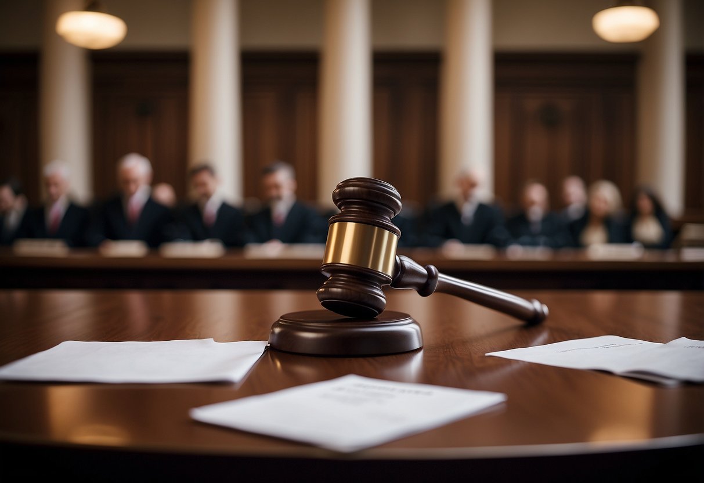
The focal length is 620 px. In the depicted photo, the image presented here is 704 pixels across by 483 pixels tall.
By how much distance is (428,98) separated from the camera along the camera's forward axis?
9586 millimetres

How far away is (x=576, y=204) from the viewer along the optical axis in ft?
26.0

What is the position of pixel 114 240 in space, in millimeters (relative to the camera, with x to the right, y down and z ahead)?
(-2315, -8, 6055)

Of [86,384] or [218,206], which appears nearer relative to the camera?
[86,384]

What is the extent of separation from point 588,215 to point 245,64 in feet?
18.2

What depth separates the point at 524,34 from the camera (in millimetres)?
9469

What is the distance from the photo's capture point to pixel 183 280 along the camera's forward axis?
3.29 meters

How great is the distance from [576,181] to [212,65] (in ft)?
16.0

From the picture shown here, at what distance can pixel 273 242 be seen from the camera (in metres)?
5.28

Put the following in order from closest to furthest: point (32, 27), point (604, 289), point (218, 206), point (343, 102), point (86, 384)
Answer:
point (86, 384) < point (604, 289) < point (218, 206) < point (343, 102) < point (32, 27)

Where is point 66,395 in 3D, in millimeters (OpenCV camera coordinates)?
(-283, 152, 615)

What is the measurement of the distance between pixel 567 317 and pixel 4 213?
23.0ft

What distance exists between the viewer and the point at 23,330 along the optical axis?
1069mm

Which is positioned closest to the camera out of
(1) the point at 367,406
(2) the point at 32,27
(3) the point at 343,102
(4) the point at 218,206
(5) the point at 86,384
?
(1) the point at 367,406

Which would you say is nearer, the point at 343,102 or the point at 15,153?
the point at 343,102

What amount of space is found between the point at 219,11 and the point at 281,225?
132 inches

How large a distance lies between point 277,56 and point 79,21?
4648mm

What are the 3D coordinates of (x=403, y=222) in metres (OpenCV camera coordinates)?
(0.55, -0.20, 6.58)

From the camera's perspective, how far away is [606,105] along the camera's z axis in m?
9.62

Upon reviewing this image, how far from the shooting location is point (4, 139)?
31.8 feet

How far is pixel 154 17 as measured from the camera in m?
9.41

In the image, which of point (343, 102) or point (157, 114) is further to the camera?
point (157, 114)

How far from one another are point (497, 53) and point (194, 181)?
5383mm
